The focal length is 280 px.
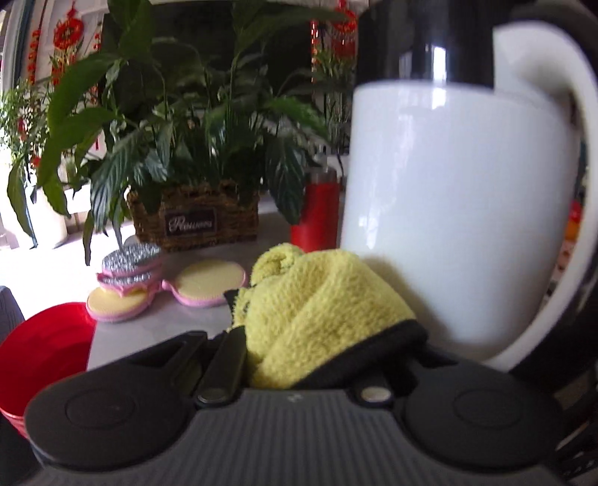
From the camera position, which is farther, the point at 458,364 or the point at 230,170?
the point at 230,170

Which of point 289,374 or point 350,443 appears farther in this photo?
point 289,374

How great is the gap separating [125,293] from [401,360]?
346 mm

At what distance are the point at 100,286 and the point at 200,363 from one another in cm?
34.2

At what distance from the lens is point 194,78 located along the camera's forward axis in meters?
0.455

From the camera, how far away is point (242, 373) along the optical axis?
7.1 cm

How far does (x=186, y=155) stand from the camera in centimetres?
37.5

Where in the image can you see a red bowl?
(41, 351)

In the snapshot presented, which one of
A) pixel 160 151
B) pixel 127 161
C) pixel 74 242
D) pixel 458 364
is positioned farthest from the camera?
pixel 74 242

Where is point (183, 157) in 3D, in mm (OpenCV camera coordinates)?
(-168, -138, 377)

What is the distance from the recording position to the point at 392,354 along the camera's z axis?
0.239 feet

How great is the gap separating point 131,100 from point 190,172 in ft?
0.631

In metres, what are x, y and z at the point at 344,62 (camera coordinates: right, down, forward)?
(0.416, -1.599, 1.963)

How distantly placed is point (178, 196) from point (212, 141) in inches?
5.64

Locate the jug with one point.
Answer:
(460, 209)

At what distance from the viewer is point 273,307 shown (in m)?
0.082

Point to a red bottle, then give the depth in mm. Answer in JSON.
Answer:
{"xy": [318, 213], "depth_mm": 358}

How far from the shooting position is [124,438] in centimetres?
4.0

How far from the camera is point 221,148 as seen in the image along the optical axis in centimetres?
32.8

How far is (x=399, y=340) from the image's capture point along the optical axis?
73 mm
